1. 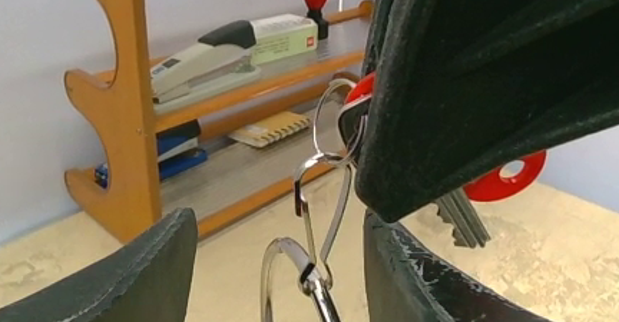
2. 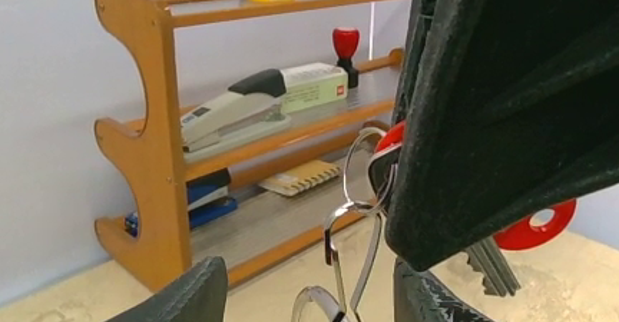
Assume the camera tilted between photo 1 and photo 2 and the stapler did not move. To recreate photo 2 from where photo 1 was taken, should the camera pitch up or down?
Up.
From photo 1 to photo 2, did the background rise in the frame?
No.
